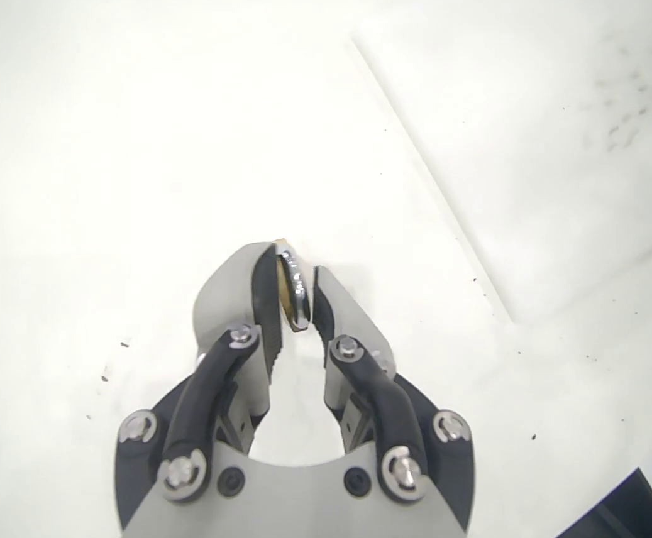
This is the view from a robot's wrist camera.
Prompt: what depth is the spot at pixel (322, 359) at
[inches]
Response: 6.7 inches

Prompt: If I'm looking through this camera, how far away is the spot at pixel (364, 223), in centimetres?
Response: 17.3 centimetres

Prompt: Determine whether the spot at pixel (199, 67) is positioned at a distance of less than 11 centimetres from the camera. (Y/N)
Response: N

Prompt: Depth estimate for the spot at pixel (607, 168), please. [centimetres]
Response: 18.5 centimetres

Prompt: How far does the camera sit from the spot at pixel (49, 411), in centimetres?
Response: 15.5 centimetres

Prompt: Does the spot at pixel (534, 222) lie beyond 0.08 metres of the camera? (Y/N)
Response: Y

